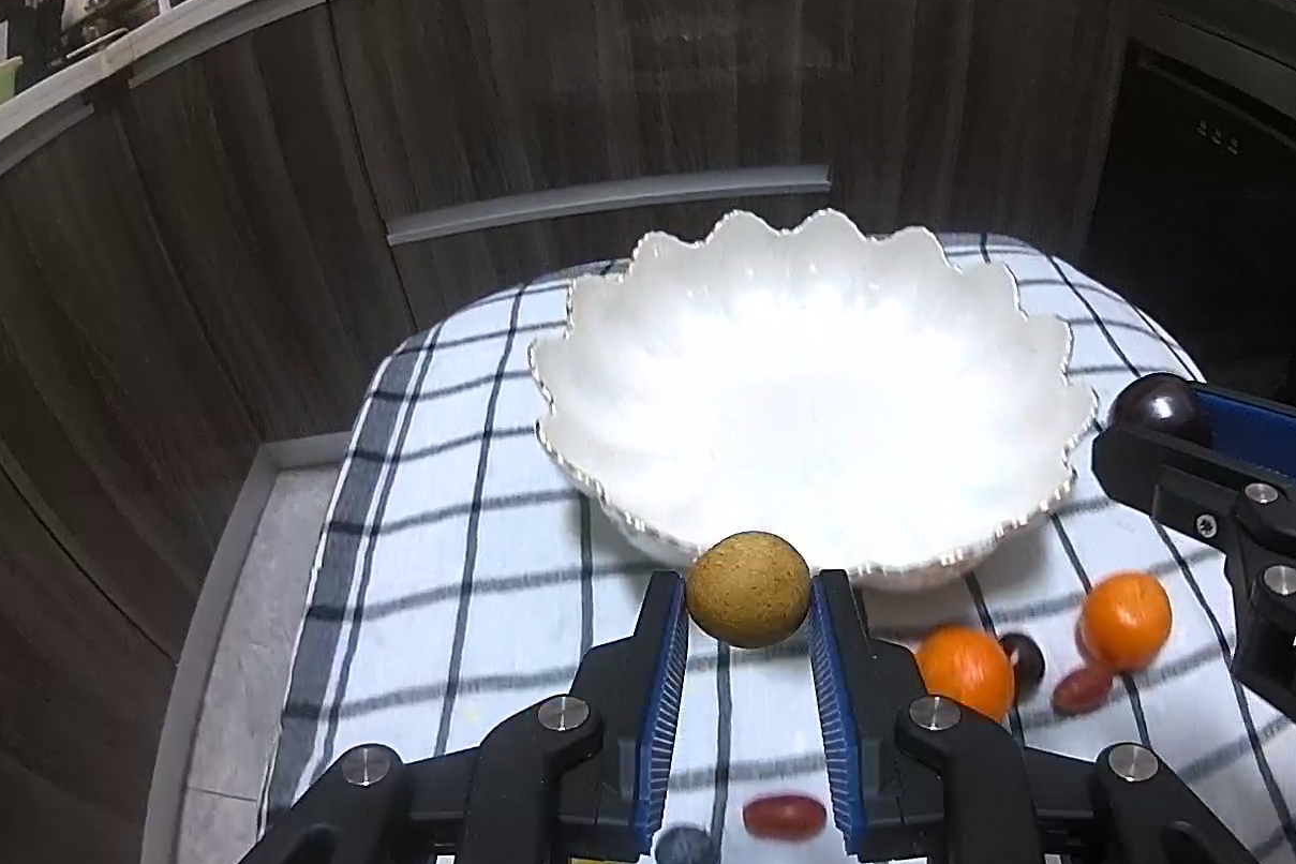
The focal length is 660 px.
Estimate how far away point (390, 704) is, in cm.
23.9
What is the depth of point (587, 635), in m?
0.273
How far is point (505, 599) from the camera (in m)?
0.284
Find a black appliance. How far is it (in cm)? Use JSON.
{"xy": [1227, 242], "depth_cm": 57.4}
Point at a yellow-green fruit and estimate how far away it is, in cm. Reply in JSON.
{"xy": [745, 591], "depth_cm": 10.9}
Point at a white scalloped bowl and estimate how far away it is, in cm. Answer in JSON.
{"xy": [840, 392], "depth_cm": 38.4}
